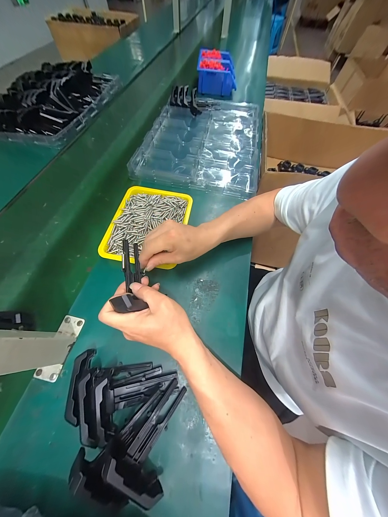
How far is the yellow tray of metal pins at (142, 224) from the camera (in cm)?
40.3
